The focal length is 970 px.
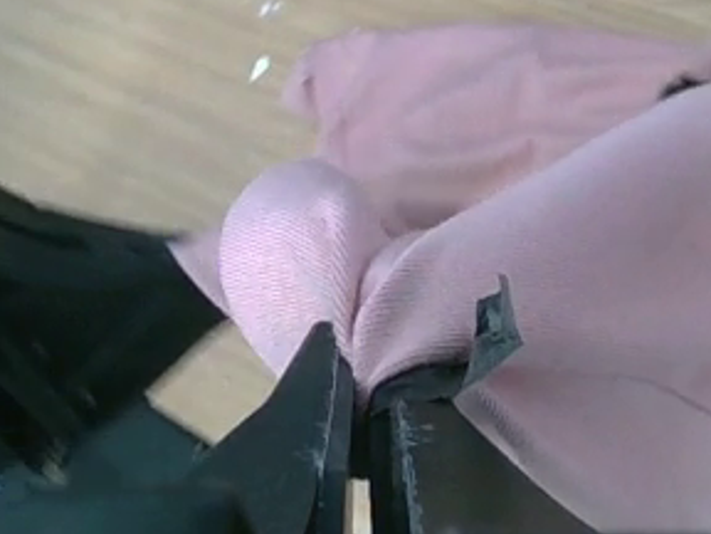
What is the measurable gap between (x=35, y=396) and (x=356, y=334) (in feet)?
0.625

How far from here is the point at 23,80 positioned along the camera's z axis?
28.55 inches

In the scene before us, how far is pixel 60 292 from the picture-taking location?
28.8 centimetres

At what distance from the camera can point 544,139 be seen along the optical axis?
0.528 metres

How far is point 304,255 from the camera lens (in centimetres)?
14.4

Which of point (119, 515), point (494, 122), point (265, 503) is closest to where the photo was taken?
point (119, 515)

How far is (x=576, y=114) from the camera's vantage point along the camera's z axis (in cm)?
52.2

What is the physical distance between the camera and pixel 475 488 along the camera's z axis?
0.274 feet

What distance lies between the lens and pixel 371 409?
11.0 centimetres

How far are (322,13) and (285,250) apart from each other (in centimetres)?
49.1

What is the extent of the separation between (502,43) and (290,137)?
0.146 meters

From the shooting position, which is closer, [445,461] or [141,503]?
[141,503]

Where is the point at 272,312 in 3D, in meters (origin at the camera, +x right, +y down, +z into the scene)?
(-0.013, 0.007, 0.149)

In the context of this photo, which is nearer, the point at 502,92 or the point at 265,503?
the point at 265,503

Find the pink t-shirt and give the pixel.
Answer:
(677, 268)

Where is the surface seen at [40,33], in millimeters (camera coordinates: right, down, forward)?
(-237, -176, 726)

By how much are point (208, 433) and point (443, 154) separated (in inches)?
8.75

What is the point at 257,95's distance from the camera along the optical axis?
0.624 m
